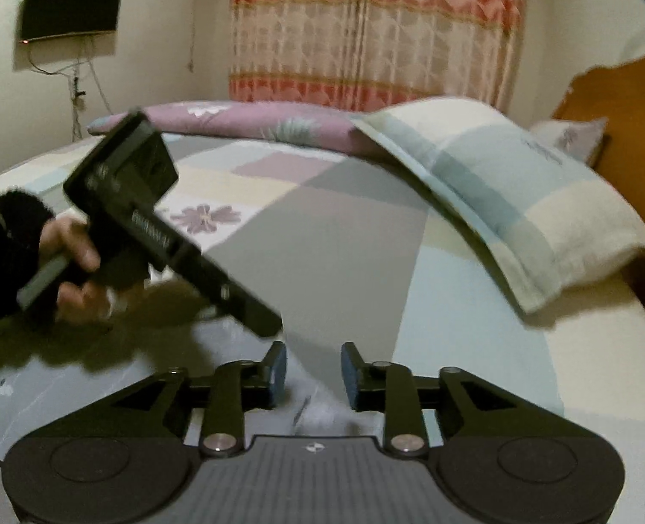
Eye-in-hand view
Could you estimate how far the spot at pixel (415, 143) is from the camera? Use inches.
24.4
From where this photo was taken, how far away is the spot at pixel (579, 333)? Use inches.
11.5
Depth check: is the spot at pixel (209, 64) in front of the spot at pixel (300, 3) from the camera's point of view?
no
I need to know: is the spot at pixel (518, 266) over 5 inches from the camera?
yes
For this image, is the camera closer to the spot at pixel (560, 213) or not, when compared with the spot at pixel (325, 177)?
yes
